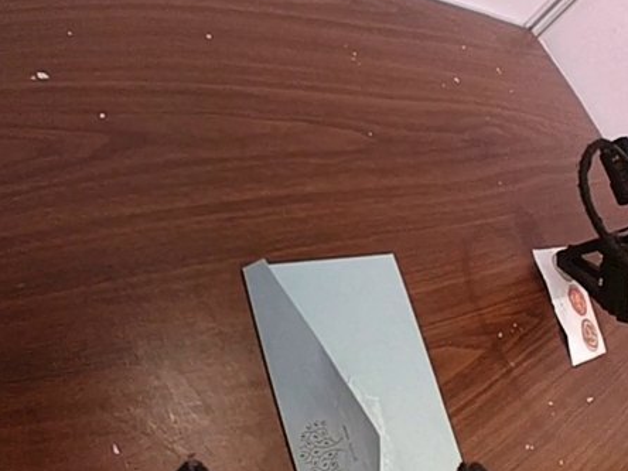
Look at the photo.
What's the camera depth reading for the surface at <252, 78>?
(A) 35.4 cm (B) 21.7 cm (C) 57.9 cm (D) 13.3 cm
A
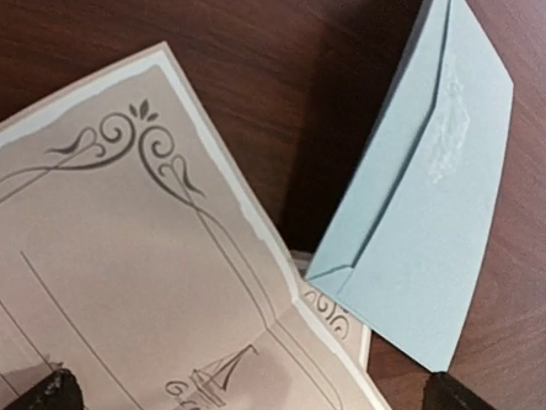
What's the camera depth reading for the surface at <284, 262>?
(A) 44.3 cm (B) 81.7 cm (C) 24.0 cm (D) 13.0 cm
D
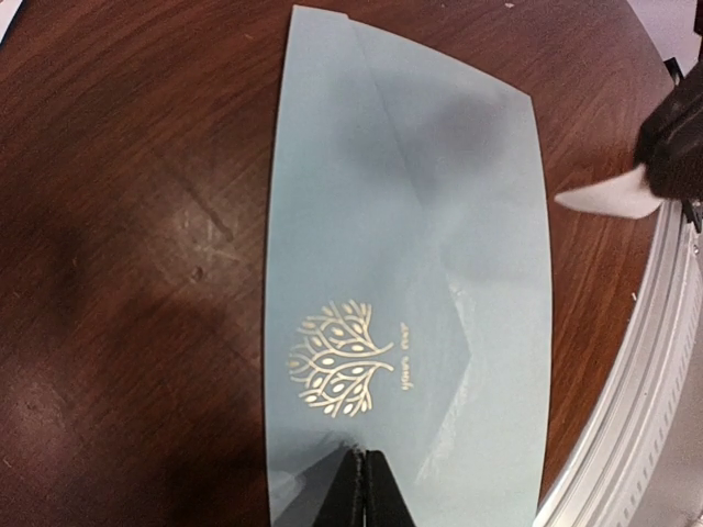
What's the camera depth reading for the surface at <538, 15>?
(A) 17.1 cm (B) 11.3 cm
A
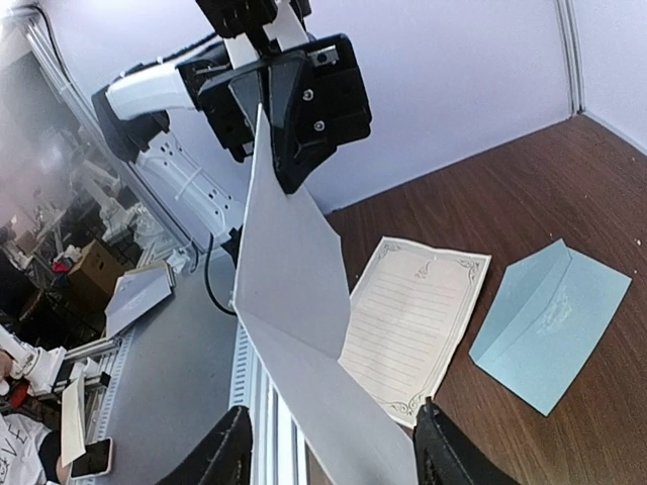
What's the camera depth reading for the surface at <89, 184>?
(A) 241.3 cm (B) 113.6 cm (C) 512.3 cm
B
